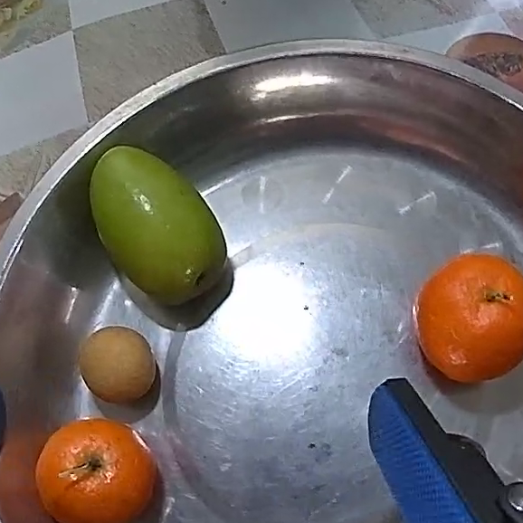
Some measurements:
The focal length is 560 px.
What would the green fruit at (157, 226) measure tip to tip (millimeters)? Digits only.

57

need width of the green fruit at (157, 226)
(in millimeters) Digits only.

36

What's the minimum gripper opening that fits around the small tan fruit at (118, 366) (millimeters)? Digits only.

25

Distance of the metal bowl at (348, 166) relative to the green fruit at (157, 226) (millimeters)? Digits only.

80

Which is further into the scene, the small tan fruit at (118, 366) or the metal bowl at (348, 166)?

metal bowl

